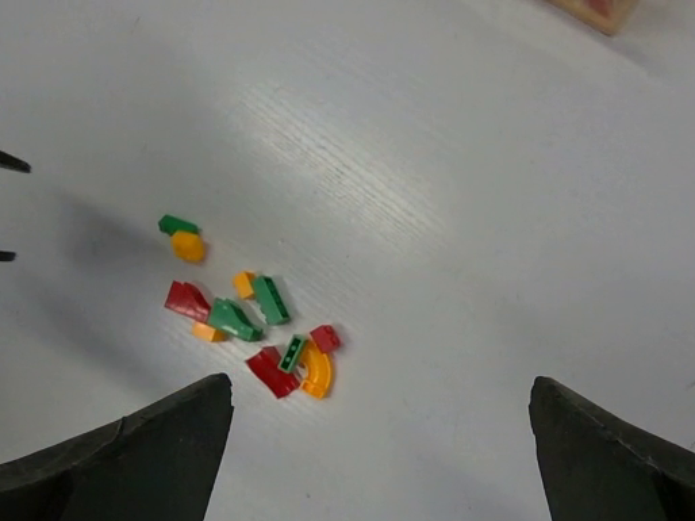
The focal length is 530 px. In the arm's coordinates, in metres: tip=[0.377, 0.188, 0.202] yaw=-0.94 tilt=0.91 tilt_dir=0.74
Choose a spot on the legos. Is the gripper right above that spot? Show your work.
Legos: pixel (271, 299)
Spot straight below the gripper: (436, 357)
Offset right in the picture ≈ -0.103 m
Offset up in the picture ≈ 0.037 m
Picture right, in the arm's axes = (cos(yaw), sin(yaw)) = (cos(-0.94), sin(-0.94)) = (0.590, -0.808)
Picture up, in the arm's axes = (-sin(yaw), cos(yaw)) = (0.808, 0.590)
Move = offset right · picture right + offset up · picture up = -0.103 · (0.590, -0.808) + 0.037 · (0.808, 0.590) = (-0.031, 0.105) m
New position = tip + move = (0.377, 0.188) + (-0.031, 0.105) = (0.346, 0.293) m
Length of the move = √((-0.031)² + 0.105²) = 0.109 m
Lined up (within 0.02 m)? 0.109 ≥ 0.02, so no
